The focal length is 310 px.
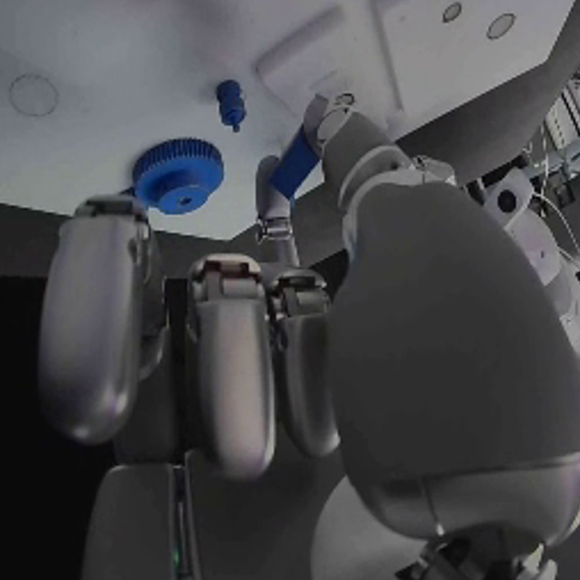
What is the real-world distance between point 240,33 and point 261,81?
26mm

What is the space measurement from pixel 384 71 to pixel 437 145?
19.4 centimetres

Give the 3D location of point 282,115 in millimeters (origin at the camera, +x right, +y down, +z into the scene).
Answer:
(-7, -90, 187)

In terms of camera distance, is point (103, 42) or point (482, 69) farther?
point (482, 69)

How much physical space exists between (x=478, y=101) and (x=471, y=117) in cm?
3.2

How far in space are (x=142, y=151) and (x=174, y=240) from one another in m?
0.17

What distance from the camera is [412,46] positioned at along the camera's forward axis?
14.4cm

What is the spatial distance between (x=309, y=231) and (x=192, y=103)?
13.27 inches

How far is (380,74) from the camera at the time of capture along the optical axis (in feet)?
0.57

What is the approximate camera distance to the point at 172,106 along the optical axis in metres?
0.15

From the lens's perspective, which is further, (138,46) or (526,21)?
(526,21)

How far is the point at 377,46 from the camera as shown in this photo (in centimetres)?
14.9

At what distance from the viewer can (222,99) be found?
0.15 meters

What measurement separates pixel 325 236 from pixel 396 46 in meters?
0.40

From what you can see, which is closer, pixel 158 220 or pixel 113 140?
pixel 113 140

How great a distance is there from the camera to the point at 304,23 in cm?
12.5

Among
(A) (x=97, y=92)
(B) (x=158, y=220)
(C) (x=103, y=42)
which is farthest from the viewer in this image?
(B) (x=158, y=220)

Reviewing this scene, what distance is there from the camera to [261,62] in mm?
138

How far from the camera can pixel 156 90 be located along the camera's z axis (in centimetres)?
13.3

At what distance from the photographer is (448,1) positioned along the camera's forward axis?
4.49 inches

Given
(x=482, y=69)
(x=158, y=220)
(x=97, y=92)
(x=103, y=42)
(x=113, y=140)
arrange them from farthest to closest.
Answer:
(x=158, y=220) > (x=482, y=69) > (x=113, y=140) > (x=97, y=92) > (x=103, y=42)

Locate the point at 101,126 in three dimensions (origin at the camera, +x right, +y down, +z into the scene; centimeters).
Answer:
(-10.2, -6.4, 13.8)

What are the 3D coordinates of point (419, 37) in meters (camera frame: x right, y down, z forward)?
(0.070, -0.114, 0.137)
